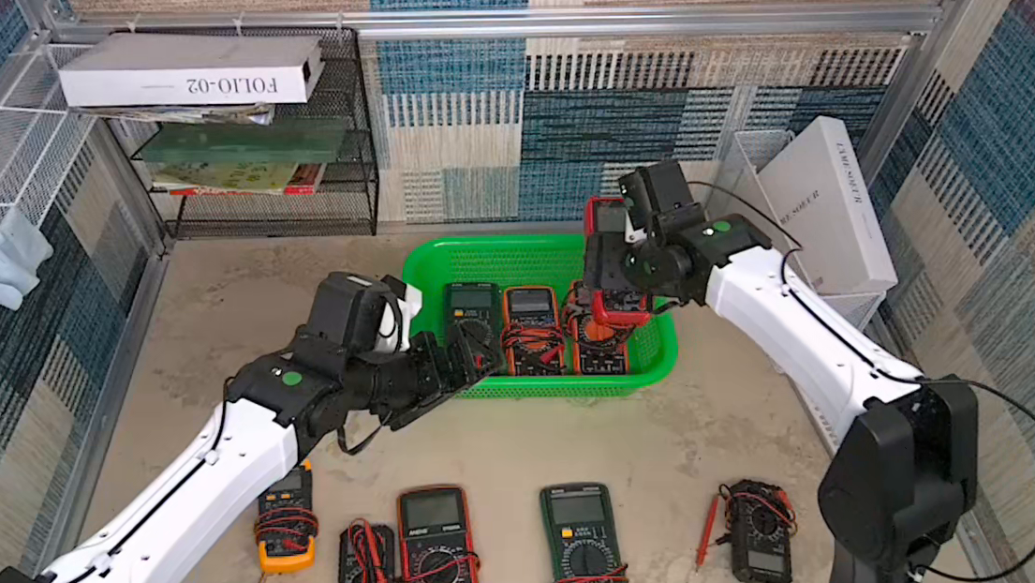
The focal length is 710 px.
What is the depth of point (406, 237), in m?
1.23
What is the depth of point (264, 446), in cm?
52.2
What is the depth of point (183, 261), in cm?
120.5
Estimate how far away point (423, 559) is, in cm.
84.1
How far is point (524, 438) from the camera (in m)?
0.98
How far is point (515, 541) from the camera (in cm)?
88.0
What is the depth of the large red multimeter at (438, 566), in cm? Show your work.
True size ≈ 9.6 cm
Opposite edges: (398, 573), (479, 559)
Apparent size = √((479 - 398)² + (573 - 559)²) = 82 px
Depth = focal length · true size / apparent size = 710 · 9.6 / 82 = 83.1 cm
